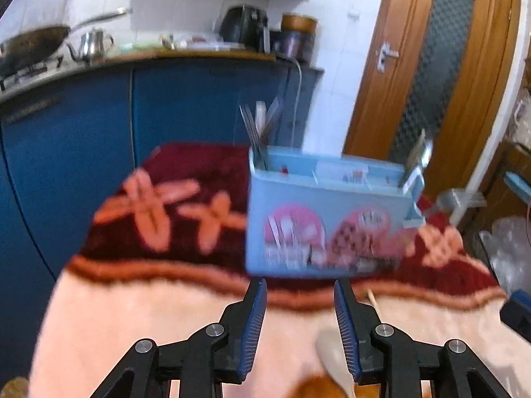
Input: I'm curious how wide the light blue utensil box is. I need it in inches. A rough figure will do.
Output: ~5 inches
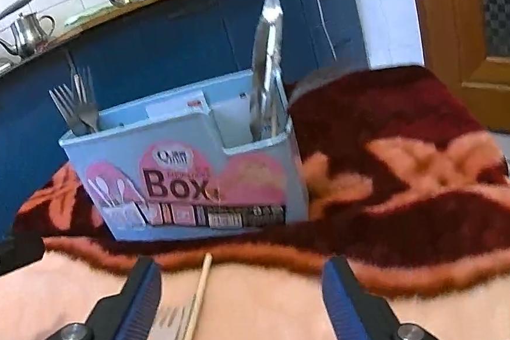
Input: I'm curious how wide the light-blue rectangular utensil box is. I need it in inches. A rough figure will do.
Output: ~5 inches
